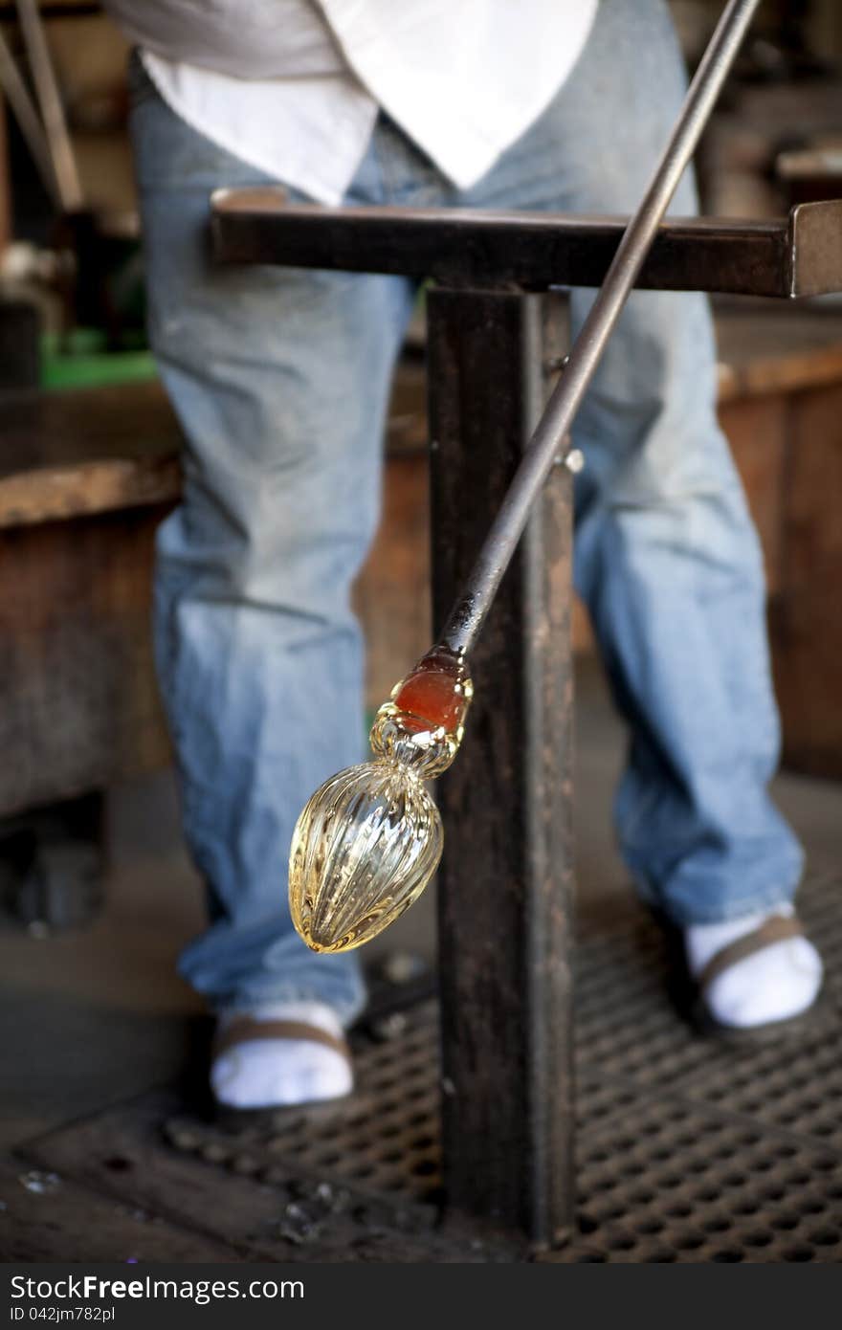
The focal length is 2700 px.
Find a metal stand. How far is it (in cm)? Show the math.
Location: (507, 783)
Opposite edges: (494, 297), (514, 1228)
Size in pixels = √((514 − 494)² + (1228 − 297)²) = 931 px
True size ≈ 73.3 cm
Distance from the camera = focal length × true size ÷ size in pixels = 2700 × 73.3 ÷ 931 = 212.6 cm
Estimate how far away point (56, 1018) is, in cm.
270.3
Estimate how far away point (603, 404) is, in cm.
245.5
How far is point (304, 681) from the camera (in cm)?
243.7
